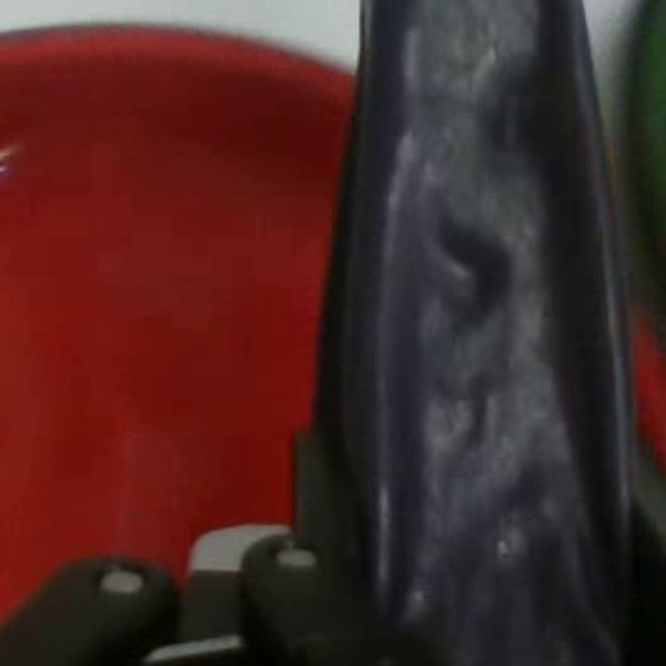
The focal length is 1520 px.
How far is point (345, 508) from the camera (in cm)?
15.0
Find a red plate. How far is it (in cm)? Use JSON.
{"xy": [106, 197], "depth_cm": 34.5}
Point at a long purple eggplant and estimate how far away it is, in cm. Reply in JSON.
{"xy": [476, 360], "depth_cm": 15.8}
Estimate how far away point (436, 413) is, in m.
0.156
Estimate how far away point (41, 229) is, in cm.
34.6
